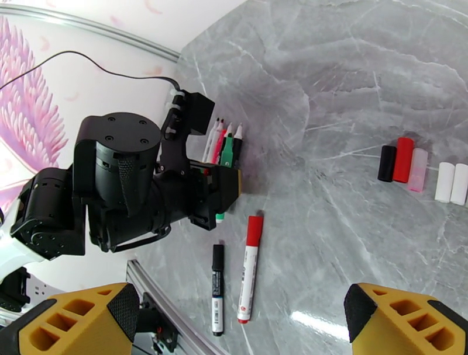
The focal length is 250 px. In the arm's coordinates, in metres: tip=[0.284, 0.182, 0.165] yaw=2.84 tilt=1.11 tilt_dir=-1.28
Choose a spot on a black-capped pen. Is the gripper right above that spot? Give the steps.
Black-capped pen: at (217, 289)
Where the gripper would land: (374, 272)
Gap right in the picture ≈ -0.226 m
Gap up in the picture ≈ -0.017 m
Picture right, in the arm's axes = (cos(yaw), sin(yaw)) = (cos(2.84), sin(2.84)) = (-0.955, 0.297)
Picture up, in the arm's axes = (-sin(yaw), cos(yaw)) = (-0.297, -0.955)
Move = gap right * picture right + gap up * picture up = -0.226 * (-0.955, 0.297) + (-0.017) * (-0.297, -0.955) = (0.221, -0.051) m
New position = tip + move = (0.284, 0.182) + (0.221, -0.051) = (0.505, 0.131) m
Length of the move = sqrt(0.221^2 + (-0.051)^2) = 0.227 m
Lined up (within 0.02 m)? 0.227 >= 0.02, so no
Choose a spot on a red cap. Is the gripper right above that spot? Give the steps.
Red cap: at (403, 159)
Where the gripper would land: (374, 272)
Gap right in the picture ≈ 0.046 m
Gap up in the picture ≈ 0.091 m
Picture right, in the arm's axes = (cos(yaw), sin(yaw)) = (cos(2.84), sin(2.84)) = (-0.955, 0.297)
Picture up, in the arm's axes = (-sin(yaw), cos(yaw)) = (-0.297, -0.955)
Move = gap right * picture right + gap up * picture up = 0.046 * (-0.955, 0.297) + 0.091 * (-0.297, -0.955) = (-0.071, -0.073) m
New position = tip + move = (0.284, 0.182) + (-0.071, -0.073) = (0.213, 0.109) m
Length of the move = sqrt((-0.071)^2 + (-0.073)^2) = 0.102 m
Lined up (within 0.02 m)? 0.102 >= 0.02, so no
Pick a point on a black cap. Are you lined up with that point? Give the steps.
Black cap: at (386, 163)
Where the gripper would land: (374, 272)
Gap right in the picture ≈ 0.029 m
Gap up in the picture ≈ 0.092 m
Picture right, in the arm's axes = (cos(yaw), sin(yaw)) = (cos(2.84), sin(2.84)) = (-0.955, 0.297)
Picture up, in the arm's axes = (-sin(yaw), cos(yaw)) = (-0.297, -0.955)
Move = gap right * picture right + gap up * picture up = 0.029 * (-0.955, 0.297) + 0.092 * (-0.297, -0.955) = (-0.055, -0.079) m
New position = tip + move = (0.284, 0.182) + (-0.055, -0.079) = (0.229, 0.103) m
Length of the move = sqrt((-0.055)^2 + (-0.079)^2) = 0.096 m
Lined up (within 0.02 m)? 0.096 >= 0.02, so no
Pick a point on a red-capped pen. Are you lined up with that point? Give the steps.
Red-capped pen: at (250, 268)
Where the gripper would land: (374, 272)
Gap right in the picture ≈ -0.154 m
Gap up in the picture ≈ 0.014 m
Picture right, in the arm's axes = (cos(yaw), sin(yaw)) = (cos(2.84), sin(2.84)) = (-0.955, 0.297)
Picture up, in the arm's axes = (-sin(yaw), cos(yaw)) = (-0.297, -0.955)
Move = gap right * picture right + gap up * picture up = -0.154 * (-0.955, 0.297) + 0.014 * (-0.297, -0.955) = (0.143, -0.059) m
New position = tip + move = (0.284, 0.182) + (0.143, -0.059) = (0.427, 0.123) m
Length of the move = sqrt(0.143^2 + (-0.059)^2) = 0.155 m
Lined up (within 0.02 m)? 0.155 >= 0.02, so no
